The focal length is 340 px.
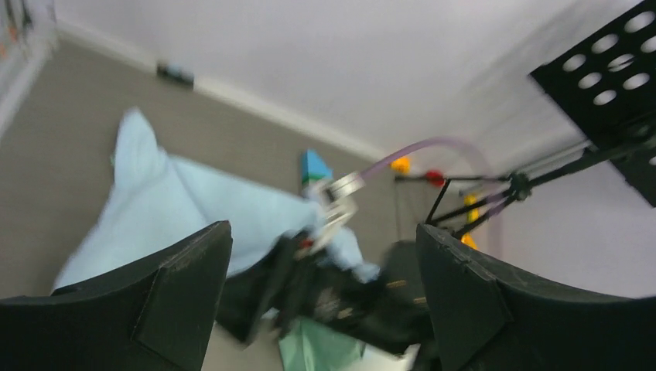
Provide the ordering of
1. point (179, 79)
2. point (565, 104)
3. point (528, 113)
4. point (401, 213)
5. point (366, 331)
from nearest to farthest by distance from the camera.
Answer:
1. point (366, 331)
2. point (565, 104)
3. point (179, 79)
4. point (528, 113)
5. point (401, 213)

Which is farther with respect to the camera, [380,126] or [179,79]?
[380,126]

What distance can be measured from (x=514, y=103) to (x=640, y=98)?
24.2 cm

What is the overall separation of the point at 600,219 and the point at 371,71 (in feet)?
2.147

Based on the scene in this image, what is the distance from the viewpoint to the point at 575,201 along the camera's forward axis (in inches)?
33.36

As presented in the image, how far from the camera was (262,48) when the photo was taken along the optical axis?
638 mm

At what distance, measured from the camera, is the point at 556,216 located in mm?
875

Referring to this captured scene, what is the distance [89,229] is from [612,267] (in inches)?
41.09

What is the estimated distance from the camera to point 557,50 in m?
0.623

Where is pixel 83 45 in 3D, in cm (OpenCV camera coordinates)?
(-44.8, -26.0, 60.6)

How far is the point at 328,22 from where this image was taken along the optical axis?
58.6cm

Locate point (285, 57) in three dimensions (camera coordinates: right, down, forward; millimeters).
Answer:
(-82, -257, 657)

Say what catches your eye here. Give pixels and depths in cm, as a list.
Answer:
- pillowcase [178,201]: 55.3 cm

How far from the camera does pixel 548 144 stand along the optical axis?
89.3cm

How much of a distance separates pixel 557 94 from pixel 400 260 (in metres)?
0.527

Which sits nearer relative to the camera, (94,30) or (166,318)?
(166,318)

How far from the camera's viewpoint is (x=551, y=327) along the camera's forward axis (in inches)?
2.29

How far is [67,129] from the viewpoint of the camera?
536 millimetres
